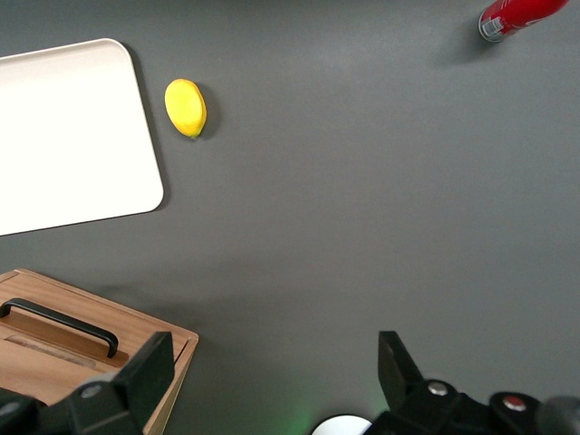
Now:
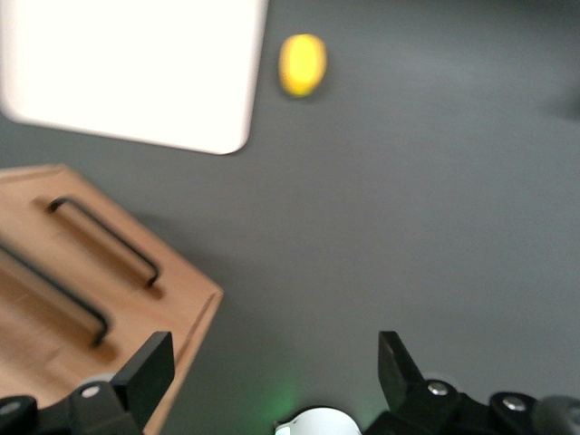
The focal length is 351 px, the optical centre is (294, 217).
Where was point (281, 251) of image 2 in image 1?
[237, 281]
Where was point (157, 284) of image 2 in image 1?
[119, 350]
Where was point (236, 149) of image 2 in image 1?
[162, 200]
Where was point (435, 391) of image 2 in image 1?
on the gripper
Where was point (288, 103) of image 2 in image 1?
[191, 144]
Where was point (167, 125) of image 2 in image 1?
[93, 202]
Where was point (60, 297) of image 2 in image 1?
out of view
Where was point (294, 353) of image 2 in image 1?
[288, 373]
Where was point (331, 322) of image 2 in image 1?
[310, 333]
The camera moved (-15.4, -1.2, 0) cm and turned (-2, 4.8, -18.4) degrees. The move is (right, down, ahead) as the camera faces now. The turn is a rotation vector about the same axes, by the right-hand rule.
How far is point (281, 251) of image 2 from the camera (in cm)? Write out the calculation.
In image 1: (237, 281)
Lens distortion: small
Corrected for the turn = (237, 281) rotated by (2, -4.8, 18.4) degrees = (191, 243)
Shift in x = 191 - 281 = -90 px
Pixels from centre = 191 - 294 = -103 px
Depth = (focal length · move right - pixels from centre · move ahead) / shift = (351 · (-15.4) - (-103) · 0) / (-90) = (-5405.4 - 0) / (-90) = -5405.4 / (-90) = 60.1 cm
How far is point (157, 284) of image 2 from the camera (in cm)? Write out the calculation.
In image 1: (119, 350)
Lens distortion: small
Corrected for the turn = (119, 350) rotated by (2, -4.8, 18.4) degrees = (50, 274)
Shift in x = 50 - 157 = -107 px
Pixels from centre = 50 - 294 = -244 px
Depth = (focal length · move right - pixels from centre · move ahead) / shift = (351 · (-15.4) - (-244) · 0) / (-107) = (-5405.4 - 0) / (-107) = -5405.4 / (-107) = 50.5 cm
